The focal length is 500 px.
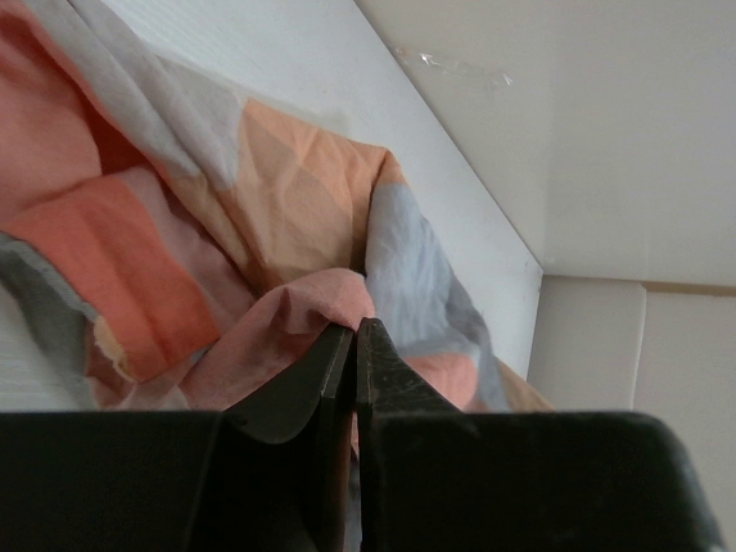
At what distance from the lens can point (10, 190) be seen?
0.122m

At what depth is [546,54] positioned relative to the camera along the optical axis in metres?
0.284

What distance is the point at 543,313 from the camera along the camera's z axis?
0.804m

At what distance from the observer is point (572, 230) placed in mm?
566

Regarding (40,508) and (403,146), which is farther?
(403,146)

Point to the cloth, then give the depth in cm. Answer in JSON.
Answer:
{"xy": [217, 226], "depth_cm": 17.1}

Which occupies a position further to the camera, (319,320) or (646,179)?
(646,179)

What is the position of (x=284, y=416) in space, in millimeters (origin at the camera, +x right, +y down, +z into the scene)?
(-13, 21, 76)

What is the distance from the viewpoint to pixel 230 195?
17.0cm

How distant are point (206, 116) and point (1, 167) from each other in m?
0.065

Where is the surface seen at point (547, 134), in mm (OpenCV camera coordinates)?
(134, -106, 370)

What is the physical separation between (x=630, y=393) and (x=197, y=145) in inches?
29.23

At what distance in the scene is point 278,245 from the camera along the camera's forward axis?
190 millimetres

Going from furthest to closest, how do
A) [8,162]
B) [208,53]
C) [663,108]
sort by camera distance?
1. [663,108]
2. [208,53]
3. [8,162]

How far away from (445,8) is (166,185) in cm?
18.8

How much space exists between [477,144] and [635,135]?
11.6 cm

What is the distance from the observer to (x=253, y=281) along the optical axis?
0.612 feet

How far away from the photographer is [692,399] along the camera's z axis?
2.240 feet
